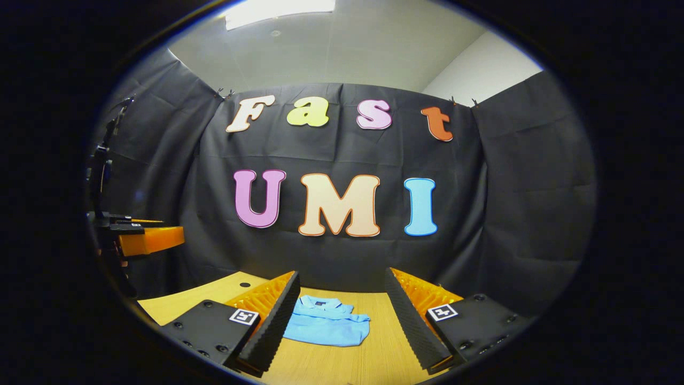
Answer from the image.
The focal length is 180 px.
**Question:** Does the point at (396, 299) appear closer to the camera than the point at (398, 148) in this picture? Reply YES or NO.
**Answer:** YES

**Question:** Pick the farther one: the point at (303, 150) or the point at (419, 314).
**Answer:** the point at (303, 150)

**Question:** How much distance separates the camera from the point at (243, 197)? I need it in centimetres.
**Answer:** 70.6 centimeters

